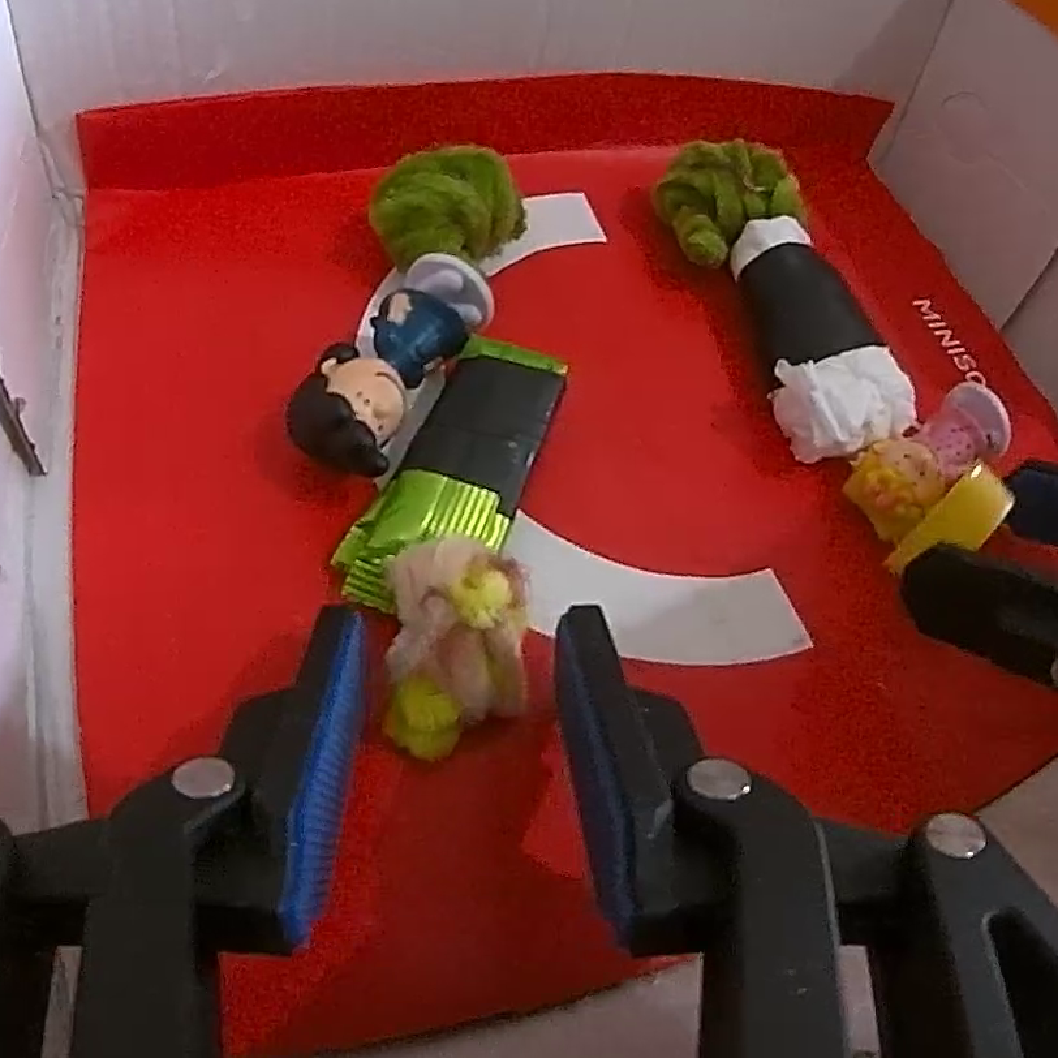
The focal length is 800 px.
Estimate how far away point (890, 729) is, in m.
0.13
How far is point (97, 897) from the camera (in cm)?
6.1
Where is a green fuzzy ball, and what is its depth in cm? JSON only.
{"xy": [454, 196], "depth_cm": 17.0}
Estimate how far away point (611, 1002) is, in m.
0.10
